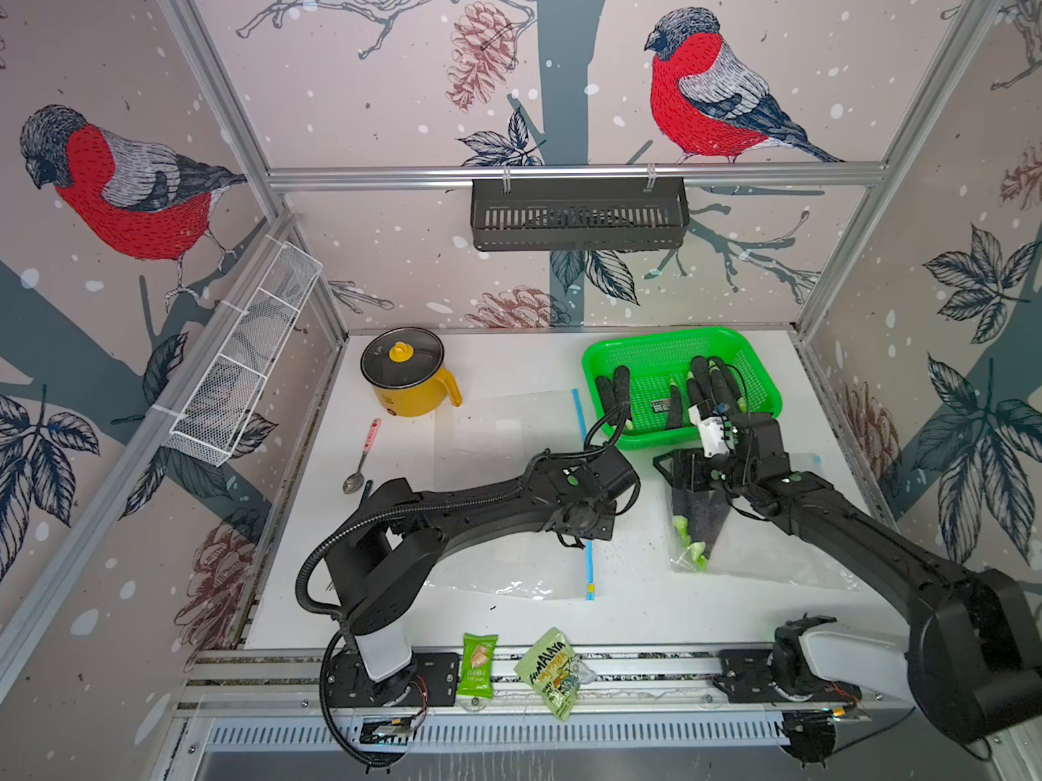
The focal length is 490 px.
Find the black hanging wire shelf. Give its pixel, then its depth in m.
(543, 216), 1.083 m
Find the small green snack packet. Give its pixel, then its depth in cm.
(477, 679), 73.5 cm
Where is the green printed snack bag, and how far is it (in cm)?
(550, 664), 75.3 cm
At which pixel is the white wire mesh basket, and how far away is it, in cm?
(222, 396), 82.8 cm
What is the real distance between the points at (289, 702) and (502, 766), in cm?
33.7
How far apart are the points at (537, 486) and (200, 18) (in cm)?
88.0
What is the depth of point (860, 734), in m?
0.704
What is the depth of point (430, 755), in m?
0.692
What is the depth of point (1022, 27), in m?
0.678
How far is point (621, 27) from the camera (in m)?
0.793
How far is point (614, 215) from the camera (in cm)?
108.3
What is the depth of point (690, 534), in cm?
85.6
